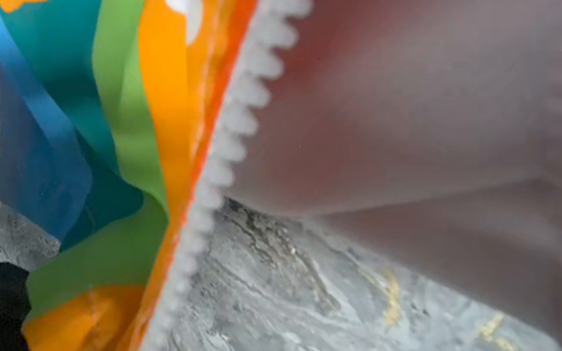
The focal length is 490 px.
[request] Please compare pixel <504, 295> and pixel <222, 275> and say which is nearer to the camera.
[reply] Pixel <504, 295>
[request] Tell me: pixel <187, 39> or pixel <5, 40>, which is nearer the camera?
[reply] Pixel <187, 39>
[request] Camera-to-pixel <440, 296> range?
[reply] 4.7 inches
